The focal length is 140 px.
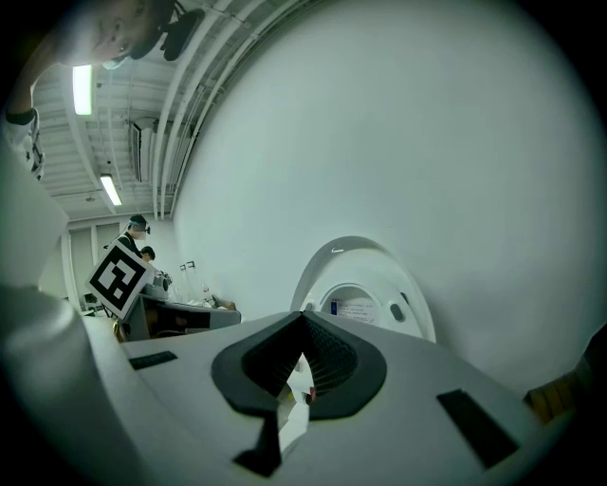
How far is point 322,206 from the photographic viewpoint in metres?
0.50

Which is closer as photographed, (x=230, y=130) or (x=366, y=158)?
(x=366, y=158)

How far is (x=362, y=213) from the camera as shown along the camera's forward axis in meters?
0.42

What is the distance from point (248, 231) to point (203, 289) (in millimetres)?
975

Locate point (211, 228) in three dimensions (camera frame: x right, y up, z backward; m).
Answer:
(-0.862, 0.113, -1.208)

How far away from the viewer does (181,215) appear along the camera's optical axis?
85.33 inches

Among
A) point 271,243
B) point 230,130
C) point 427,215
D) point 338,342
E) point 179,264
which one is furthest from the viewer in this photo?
point 179,264

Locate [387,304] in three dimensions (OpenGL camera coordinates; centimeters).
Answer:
(19.5, -14.7, -28.4)

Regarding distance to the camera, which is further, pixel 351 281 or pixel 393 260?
pixel 351 281

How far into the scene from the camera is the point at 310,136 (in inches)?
19.53

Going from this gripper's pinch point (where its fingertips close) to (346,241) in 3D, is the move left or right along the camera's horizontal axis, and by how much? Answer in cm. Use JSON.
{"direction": "right", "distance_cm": 13.2}

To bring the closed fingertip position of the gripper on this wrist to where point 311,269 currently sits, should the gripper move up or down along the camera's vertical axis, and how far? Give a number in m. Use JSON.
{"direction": "down", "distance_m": 0.037}

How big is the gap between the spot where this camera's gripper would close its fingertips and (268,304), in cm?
75.0

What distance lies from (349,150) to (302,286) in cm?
47.2

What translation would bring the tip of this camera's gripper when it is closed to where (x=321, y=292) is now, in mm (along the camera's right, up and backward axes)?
(59, -96, -282)

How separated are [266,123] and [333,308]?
92.9cm

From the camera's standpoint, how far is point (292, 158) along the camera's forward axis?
56.0 centimetres

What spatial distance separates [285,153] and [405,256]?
2.028ft

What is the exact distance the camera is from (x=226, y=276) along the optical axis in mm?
1088

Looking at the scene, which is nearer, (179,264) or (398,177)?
(398,177)

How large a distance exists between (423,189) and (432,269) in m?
0.22

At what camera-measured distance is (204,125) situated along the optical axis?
4.217 feet

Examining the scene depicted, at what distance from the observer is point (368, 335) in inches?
2.54

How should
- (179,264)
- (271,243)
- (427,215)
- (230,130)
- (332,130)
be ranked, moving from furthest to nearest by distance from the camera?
1. (179,264)
2. (230,130)
3. (271,243)
4. (332,130)
5. (427,215)

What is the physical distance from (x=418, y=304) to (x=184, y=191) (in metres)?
2.96

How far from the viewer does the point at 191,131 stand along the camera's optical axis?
1.25 m

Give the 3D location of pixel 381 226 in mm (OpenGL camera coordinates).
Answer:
(231, 41, -385)
